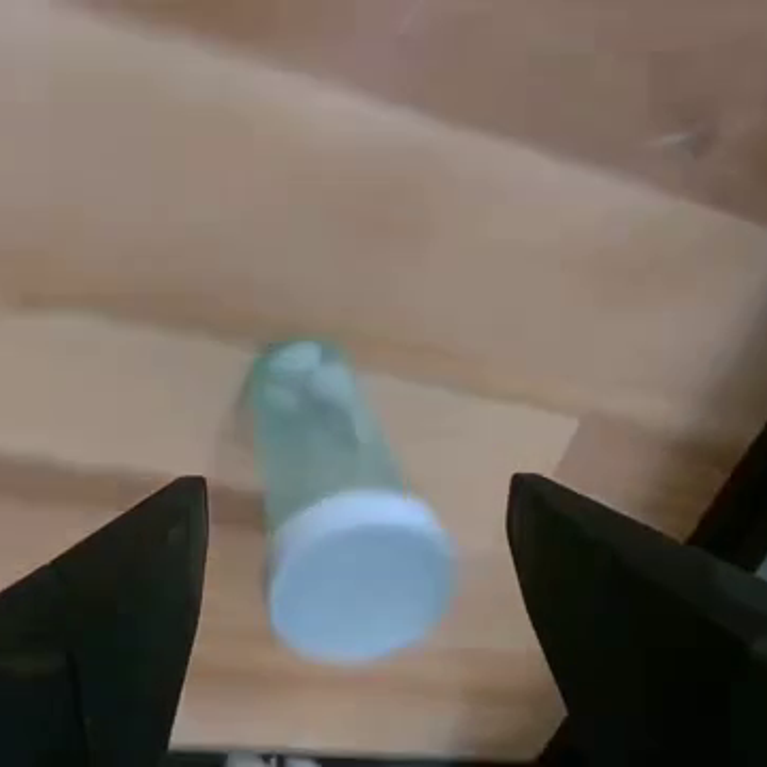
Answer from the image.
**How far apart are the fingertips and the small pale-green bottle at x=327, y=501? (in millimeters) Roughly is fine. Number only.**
17

